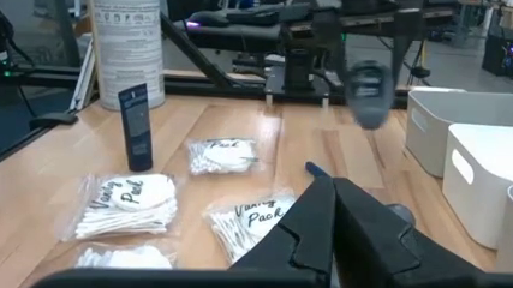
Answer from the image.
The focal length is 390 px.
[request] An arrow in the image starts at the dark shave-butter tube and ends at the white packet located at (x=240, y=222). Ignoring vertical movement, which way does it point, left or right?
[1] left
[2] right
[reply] [2]
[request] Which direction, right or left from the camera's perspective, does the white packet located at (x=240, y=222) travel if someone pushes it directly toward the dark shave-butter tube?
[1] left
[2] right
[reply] [1]
